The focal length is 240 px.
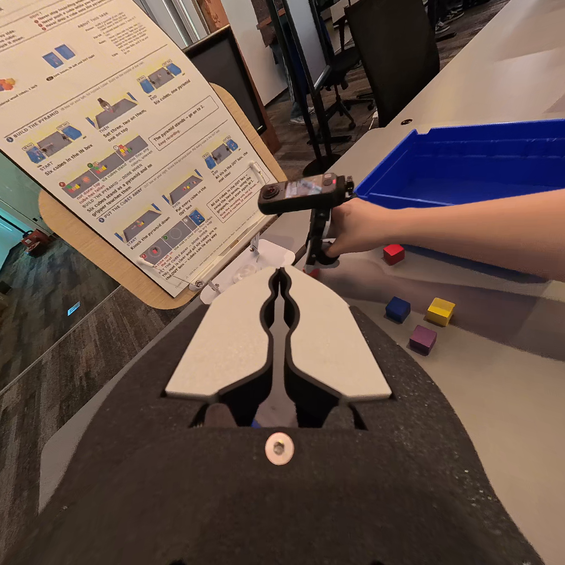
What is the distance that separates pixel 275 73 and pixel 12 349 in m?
5.866

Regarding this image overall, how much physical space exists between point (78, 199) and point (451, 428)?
43.5 cm

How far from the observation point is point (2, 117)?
0.292m

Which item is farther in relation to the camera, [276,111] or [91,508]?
[276,111]

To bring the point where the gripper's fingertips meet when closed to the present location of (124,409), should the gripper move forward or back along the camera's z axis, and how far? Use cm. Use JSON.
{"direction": "back", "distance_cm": 8.5}

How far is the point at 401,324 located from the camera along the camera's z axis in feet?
1.181

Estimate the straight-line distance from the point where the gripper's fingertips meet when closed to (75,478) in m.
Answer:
0.115

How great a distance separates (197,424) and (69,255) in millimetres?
5405

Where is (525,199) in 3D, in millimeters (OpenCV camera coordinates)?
(240, -82, 234)

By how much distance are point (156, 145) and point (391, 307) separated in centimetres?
42.9

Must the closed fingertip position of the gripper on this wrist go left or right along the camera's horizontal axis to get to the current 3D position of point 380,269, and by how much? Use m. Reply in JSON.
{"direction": "right", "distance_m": 0.182}

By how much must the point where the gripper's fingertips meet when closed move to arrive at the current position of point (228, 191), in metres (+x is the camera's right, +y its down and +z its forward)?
(-0.094, -0.151, 0.269)

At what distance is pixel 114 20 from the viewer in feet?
1.134

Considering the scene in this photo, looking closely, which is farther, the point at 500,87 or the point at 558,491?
the point at 500,87

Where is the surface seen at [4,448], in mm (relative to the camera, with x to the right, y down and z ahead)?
(-1947, 1161, 1662)

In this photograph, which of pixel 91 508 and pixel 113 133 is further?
pixel 113 133

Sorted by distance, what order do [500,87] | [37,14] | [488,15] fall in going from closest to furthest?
[37,14] < [500,87] < [488,15]

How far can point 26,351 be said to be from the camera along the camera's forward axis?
8.133 feet

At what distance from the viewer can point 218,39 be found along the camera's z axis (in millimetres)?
739

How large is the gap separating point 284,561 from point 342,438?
0.071 ft

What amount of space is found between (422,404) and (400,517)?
2.8 centimetres

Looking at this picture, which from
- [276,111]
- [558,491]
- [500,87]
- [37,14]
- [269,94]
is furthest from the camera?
[269,94]

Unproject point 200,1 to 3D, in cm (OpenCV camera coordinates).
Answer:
(-72.7, -247.9, 209.4)

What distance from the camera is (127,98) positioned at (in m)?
0.341

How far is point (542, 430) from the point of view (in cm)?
24.0

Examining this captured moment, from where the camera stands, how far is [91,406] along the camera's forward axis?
512 millimetres

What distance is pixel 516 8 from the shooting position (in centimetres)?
100.9
